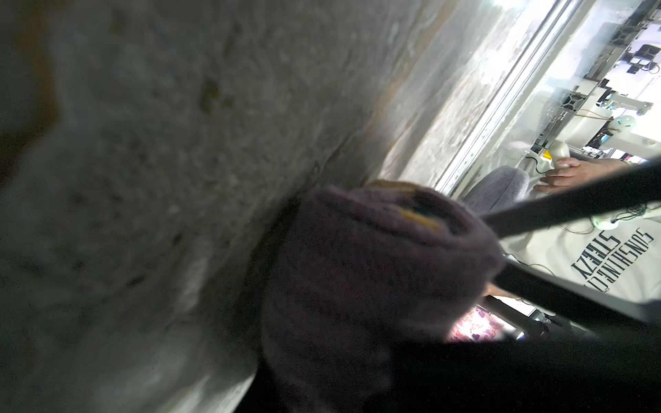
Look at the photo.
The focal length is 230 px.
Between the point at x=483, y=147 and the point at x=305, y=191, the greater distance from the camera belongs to the point at x=483, y=147.
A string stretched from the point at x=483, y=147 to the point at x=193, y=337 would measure 21.1 cm.
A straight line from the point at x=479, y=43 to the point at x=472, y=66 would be 0.8 cm long.
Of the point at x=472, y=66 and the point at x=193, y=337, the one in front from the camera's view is the point at x=193, y=337.
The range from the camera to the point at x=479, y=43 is 8.6 cm.
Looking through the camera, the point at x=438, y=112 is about 9.4 cm away.
